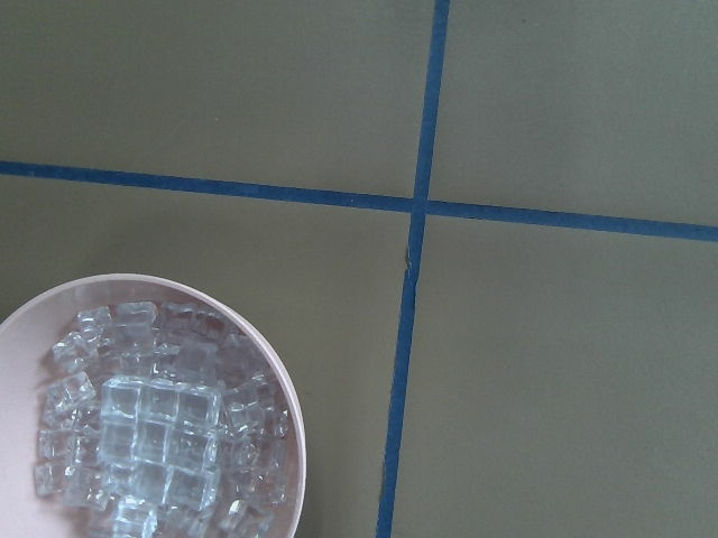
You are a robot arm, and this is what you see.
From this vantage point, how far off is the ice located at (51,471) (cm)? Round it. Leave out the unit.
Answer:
33
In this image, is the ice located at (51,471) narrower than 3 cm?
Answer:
Yes.
